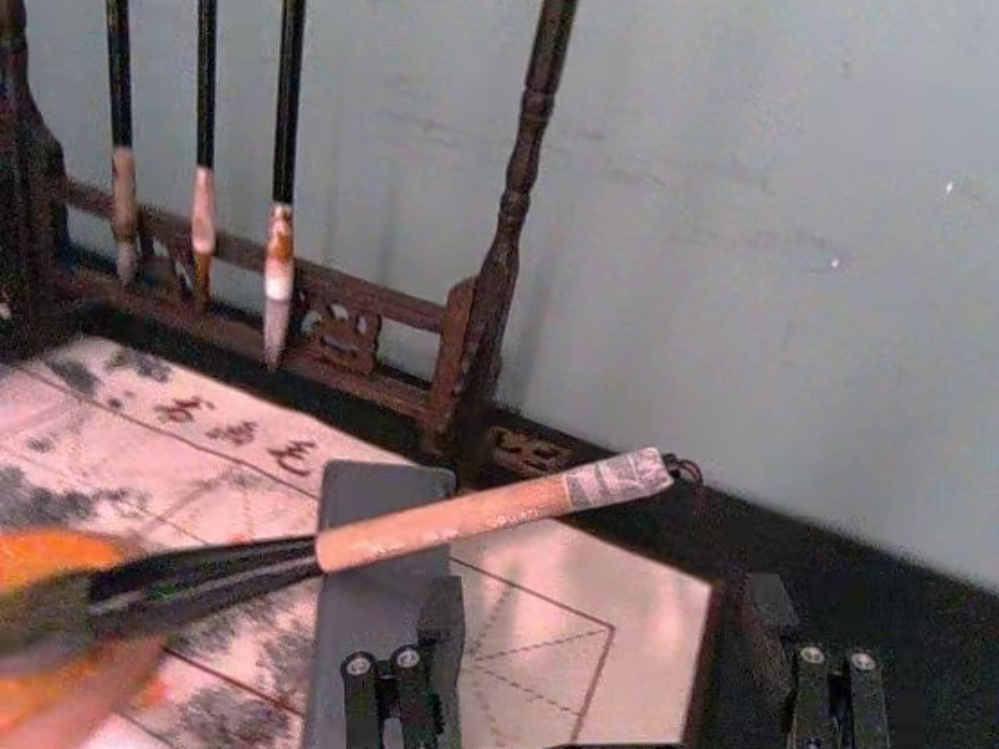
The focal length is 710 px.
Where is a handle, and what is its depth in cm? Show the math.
Pixel: (635, 475)
Edges: (318, 555), (666, 467)
Span in pixels = sqrt((666 - 318)**2 + (555 - 467)**2) = 359 px
Actual span ~ 11.2 cm
Distance = focal length * actual span / span in pixels = 710 * 11.2 / 359 = 22.2 cm
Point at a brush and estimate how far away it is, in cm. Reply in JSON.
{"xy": [58, 616], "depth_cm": 21.5}
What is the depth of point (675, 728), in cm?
28.3
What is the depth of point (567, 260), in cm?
42.3
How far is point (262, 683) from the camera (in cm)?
25.8
